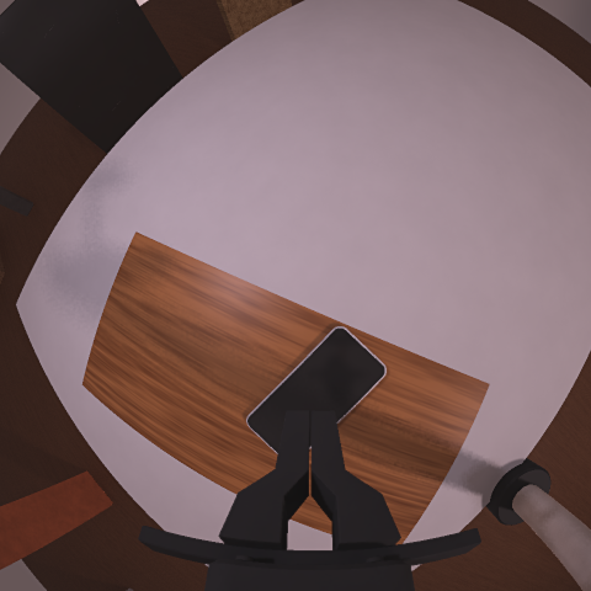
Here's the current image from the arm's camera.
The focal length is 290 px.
Input: To get my fingers lined up with the phone at (319, 385), which way and how far do I move sideways?
Output: 0.3 inches right.
Input: fingertips to the phone at (319, 385), forward component along the tool axis only?
Output: 6.0 inches.
Input: how much do we translate the arm in the plane normal to the approach direction to target the spot at pixel (239, 450)
Output: 3.4 inches left, 7.9 inches down.
Input: What's the camera depth reading for the spot at pixel (510, 352)?
Output: 11.6 inches.
Input: lateral offset of the spot at pixel (510, 352) from the gripper fingers?
Output: 9.3 inches right.
Input: Robot, how far forward along the gripper's axis is the spot at pixel (239, 450) from your fingertips?
Output: 4.7 inches.
